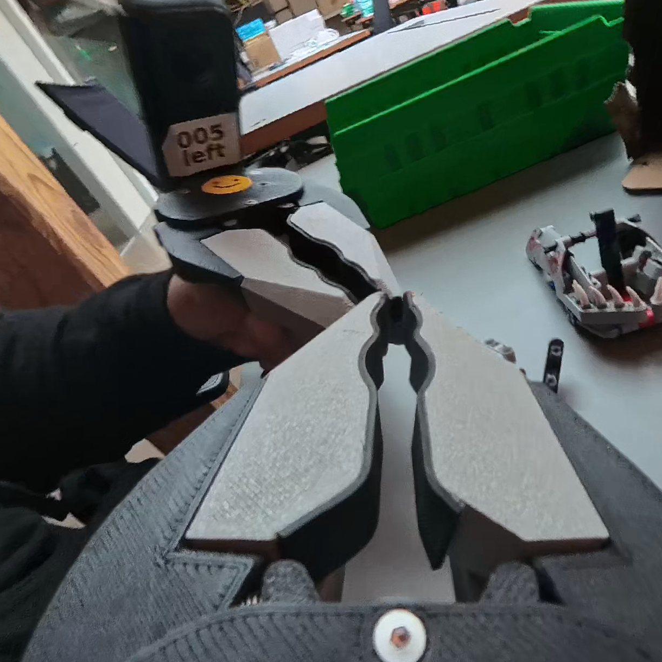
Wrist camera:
Between the spot at pixel <163, 13> and the spot at pixel <553, 251>, which is nearer the lens?
A: the spot at pixel <553, 251> B: the spot at pixel <163, 13>
B

How much further from the camera does the spot at pixel <20, 135> appear to be than the spot at pixel <76, 488>?
A: 389.7 cm B: 548.2 cm C: 196.9 cm D: 277.0 cm
A

Which is the far one, the spot at pixel <125, 132> or the spot at pixel <140, 522>?
A: the spot at pixel <125, 132> B: the spot at pixel <140, 522>
A

Is the spot at pixel <242, 520> more distant from the camera than 10 cm?
A: Yes B: No
B

The spot at pixel <242, 520> from the spot at pixel <20, 135>, distance?
A: 169.5 cm B: 510.5 cm C: 294.2 cm
B

how far is the spot at pixel <553, 251> from the spot at pixel <125, 132> in real life
A: 132.4 cm B: 92.9 cm C: 65.2 cm D: 188.7 cm
A

